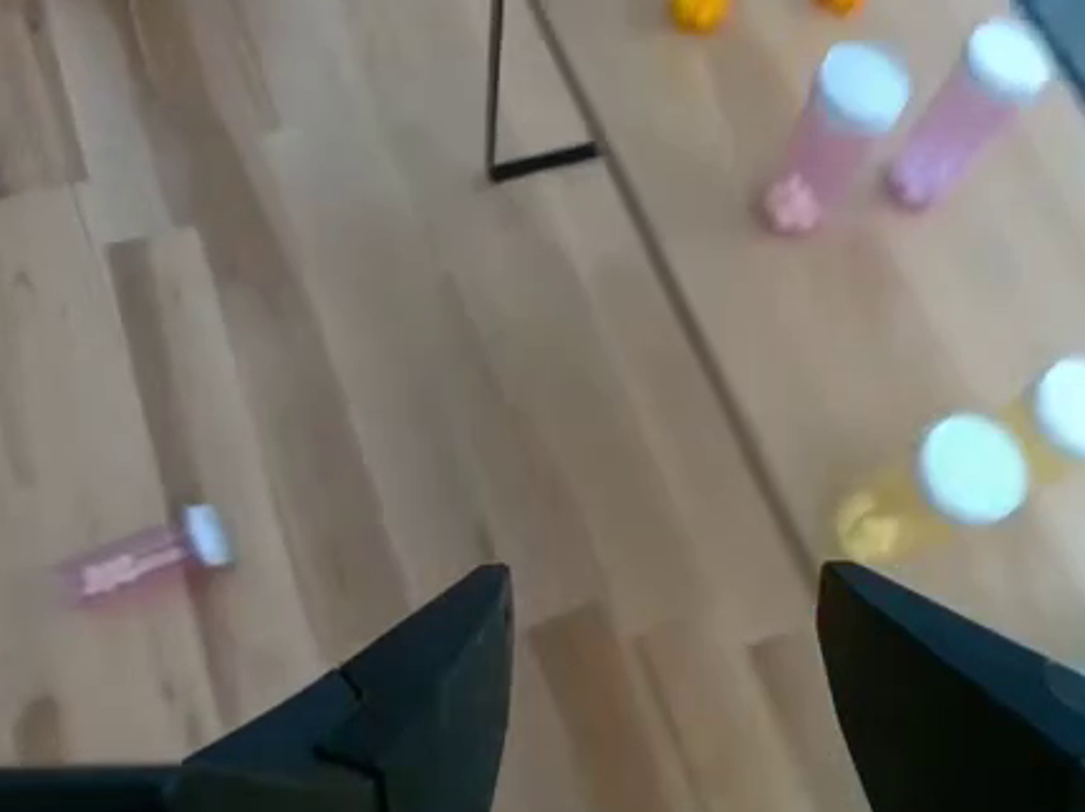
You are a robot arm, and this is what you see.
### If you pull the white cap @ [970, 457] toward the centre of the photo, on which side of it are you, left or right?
left

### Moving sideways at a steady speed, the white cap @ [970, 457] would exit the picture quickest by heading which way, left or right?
right

